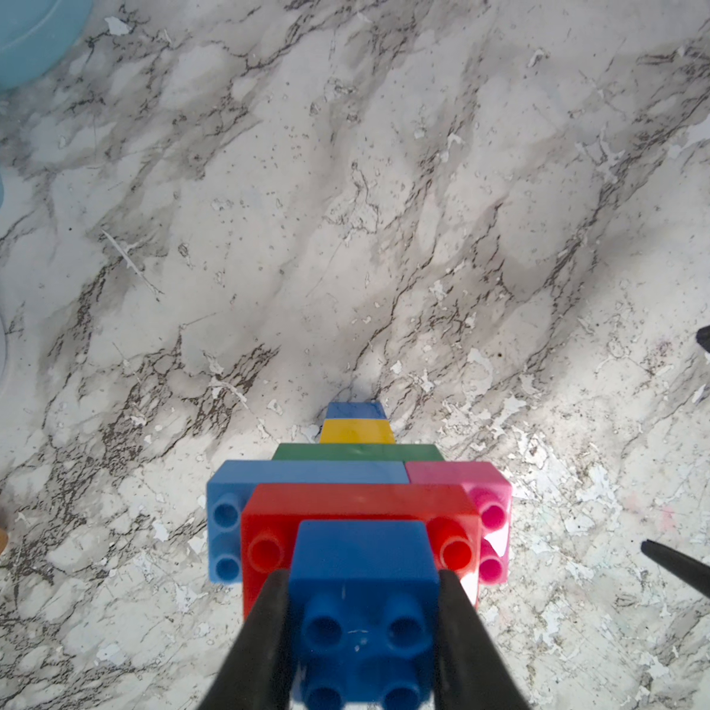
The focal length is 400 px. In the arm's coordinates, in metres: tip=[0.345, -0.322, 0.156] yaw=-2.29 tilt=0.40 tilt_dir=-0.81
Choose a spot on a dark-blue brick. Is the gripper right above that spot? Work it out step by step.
Dark-blue brick: pixel (364, 621)
Where the gripper would land: (353, 587)
Offset right in the picture ≈ 0.001 m
Offset up in the picture ≈ 0.009 m, ignoring height (the point only appears below the landing spot because of the viewpoint)
Picture right, in the arm's axes = (cos(yaw), sin(yaw)) = (cos(-2.29), sin(-2.29)) = (-0.659, -0.752)
Picture up, in the arm's axes = (-sin(yaw), cos(yaw)) = (0.752, -0.659)
Move = offset right × picture right + offset up × picture up = 0.001 × (-0.659, -0.752) + 0.009 × (0.752, -0.659) = (0.006, -0.007) m
Target = tip + move = (0.345, -0.322) + (0.006, -0.007) = (0.351, -0.329) m
Length of the move = √(0.006² + (-0.007)²) = 0.009 m
Lined up (within 0.02 m)? 0.009 < 0.02, so yes
